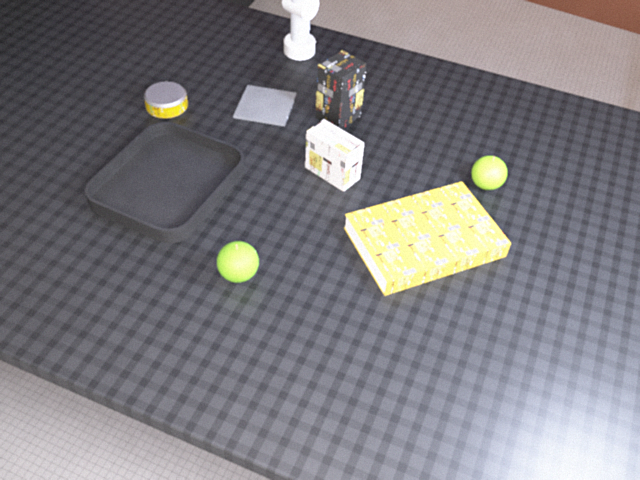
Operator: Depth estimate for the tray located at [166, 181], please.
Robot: 1.26 metres
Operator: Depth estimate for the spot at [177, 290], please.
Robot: 1.10 metres
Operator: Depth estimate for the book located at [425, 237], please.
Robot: 1.16 metres
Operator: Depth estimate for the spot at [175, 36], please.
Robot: 1.59 metres
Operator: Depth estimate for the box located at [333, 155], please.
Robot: 1.23 metres
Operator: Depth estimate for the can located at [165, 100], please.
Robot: 1.37 metres
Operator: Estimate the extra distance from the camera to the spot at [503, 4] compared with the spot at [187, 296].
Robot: 2.45 metres
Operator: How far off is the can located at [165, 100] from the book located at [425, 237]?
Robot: 0.60 metres
